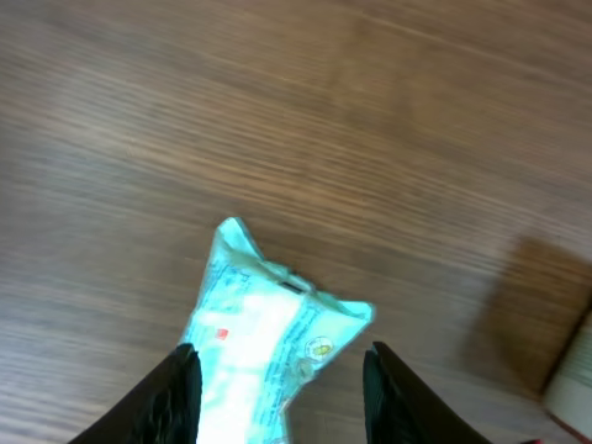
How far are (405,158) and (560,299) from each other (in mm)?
118

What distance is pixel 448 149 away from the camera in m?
0.206

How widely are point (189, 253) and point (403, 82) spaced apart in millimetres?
136

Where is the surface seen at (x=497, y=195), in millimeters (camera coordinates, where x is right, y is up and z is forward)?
(105, 14, 212)

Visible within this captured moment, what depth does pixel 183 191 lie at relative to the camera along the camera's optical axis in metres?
0.190

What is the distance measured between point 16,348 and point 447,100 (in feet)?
0.799

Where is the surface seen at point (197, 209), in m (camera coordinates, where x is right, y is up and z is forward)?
(-0.047, 0.006, 0.192)

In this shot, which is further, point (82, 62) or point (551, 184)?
point (551, 184)

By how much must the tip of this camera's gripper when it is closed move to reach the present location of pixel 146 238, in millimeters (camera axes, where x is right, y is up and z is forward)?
(-68, 26, 95)

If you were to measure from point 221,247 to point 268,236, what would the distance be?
0.024m

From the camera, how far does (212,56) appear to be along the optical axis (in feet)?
0.614

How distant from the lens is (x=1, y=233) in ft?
0.593

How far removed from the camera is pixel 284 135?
0.638ft

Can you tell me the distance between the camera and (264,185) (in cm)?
19.5

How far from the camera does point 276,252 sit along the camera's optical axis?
0.199 meters

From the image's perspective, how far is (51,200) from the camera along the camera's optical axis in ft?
0.599

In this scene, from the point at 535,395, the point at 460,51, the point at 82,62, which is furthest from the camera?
the point at 535,395

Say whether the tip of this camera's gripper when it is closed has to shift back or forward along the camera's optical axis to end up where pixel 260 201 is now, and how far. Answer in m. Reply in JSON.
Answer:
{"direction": "forward", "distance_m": 0.101}

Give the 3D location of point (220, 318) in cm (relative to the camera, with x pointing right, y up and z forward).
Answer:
(-3.1, -3.9, 16.1)

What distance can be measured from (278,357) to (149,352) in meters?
0.072

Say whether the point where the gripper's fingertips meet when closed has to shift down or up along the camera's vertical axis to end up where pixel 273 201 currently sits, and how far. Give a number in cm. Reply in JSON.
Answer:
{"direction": "up", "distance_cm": 4.4}

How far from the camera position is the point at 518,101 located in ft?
0.686

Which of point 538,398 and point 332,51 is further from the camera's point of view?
point 538,398

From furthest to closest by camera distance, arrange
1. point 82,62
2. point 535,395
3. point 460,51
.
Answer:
point 535,395 > point 460,51 > point 82,62

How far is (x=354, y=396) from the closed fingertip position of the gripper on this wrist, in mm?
134

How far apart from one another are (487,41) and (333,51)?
80 mm
